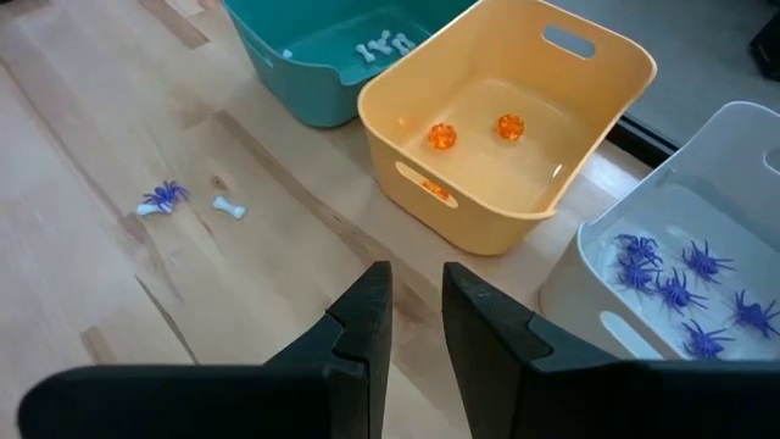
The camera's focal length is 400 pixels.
Which side of the spider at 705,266, right or left from the camera's view, can a gripper come in from sideways with no risk of bumping the bone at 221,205?
Answer:
Right
If the arm picks up objects in order from the left of the image to the right, which does it grab first, the bone or the spider?
Answer:
The bone
If a pan meant to centre the orange bin at 521,60 went the right way but far too far, which edge of the view would the orange bin at 521,60 drift toward, left or right?
Answer:
Left
